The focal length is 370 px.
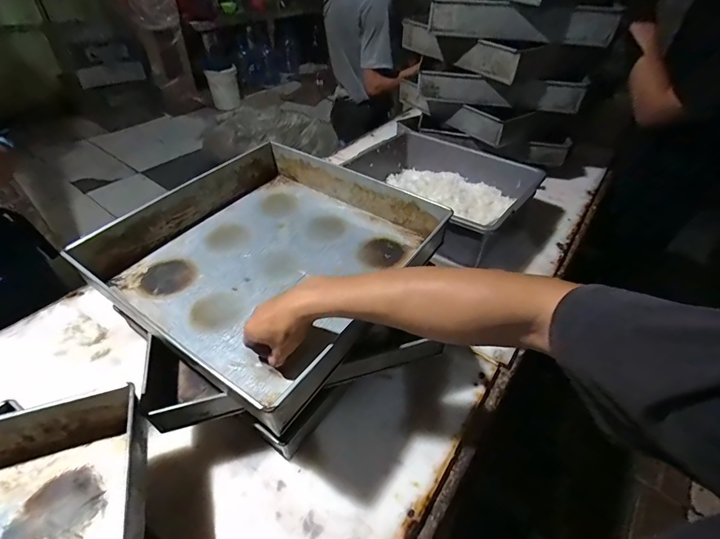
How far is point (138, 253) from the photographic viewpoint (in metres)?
0.59

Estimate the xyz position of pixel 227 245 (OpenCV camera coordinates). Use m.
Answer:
(-0.223, -0.040, 0.620)

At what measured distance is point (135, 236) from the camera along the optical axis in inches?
22.97

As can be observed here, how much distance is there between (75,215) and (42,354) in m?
2.15

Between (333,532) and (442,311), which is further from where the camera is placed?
(333,532)

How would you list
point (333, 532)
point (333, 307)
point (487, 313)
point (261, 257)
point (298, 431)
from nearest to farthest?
point (487, 313)
point (333, 307)
point (333, 532)
point (298, 431)
point (261, 257)

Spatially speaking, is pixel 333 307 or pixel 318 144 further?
pixel 318 144

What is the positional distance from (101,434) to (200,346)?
14.4 centimetres

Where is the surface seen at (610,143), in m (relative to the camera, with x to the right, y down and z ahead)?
(0.659, -0.330, 0.969)

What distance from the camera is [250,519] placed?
44.5cm

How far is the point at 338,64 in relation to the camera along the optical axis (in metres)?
1.43

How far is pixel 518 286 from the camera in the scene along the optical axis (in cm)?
31.0

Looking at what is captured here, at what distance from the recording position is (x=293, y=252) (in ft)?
2.05

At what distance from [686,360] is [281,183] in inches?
27.26

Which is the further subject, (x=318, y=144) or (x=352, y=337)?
(x=318, y=144)

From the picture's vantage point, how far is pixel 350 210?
697mm

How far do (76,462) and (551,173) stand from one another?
3.906ft

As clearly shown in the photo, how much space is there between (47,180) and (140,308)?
2.39 metres

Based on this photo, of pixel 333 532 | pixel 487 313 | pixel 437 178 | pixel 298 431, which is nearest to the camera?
pixel 487 313

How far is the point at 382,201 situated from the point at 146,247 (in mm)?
404

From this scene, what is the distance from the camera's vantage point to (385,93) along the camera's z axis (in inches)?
53.38

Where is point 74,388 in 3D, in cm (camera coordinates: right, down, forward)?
(-43.1, 18.0, 55.8)

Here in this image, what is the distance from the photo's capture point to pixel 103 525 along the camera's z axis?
37.7cm
